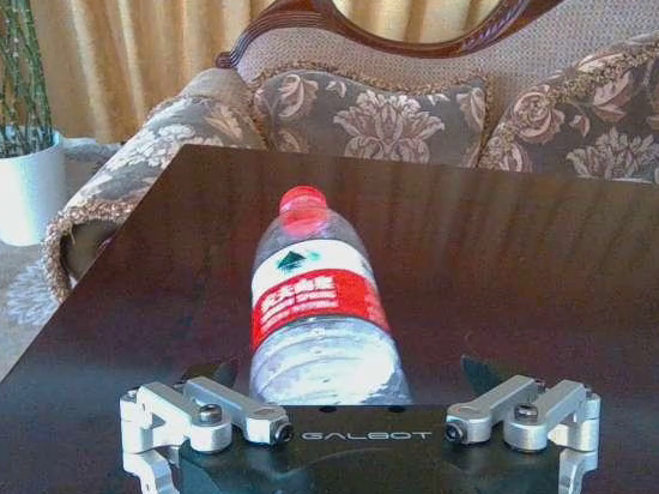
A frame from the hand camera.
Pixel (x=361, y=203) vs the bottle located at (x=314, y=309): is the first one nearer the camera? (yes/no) No
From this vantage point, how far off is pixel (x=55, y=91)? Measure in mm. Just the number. 2148
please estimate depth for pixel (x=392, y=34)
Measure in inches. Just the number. 78.1
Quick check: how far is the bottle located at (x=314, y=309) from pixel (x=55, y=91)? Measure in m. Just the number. 2.429
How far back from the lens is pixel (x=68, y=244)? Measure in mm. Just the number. 818
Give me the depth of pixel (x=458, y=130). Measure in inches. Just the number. 54.5
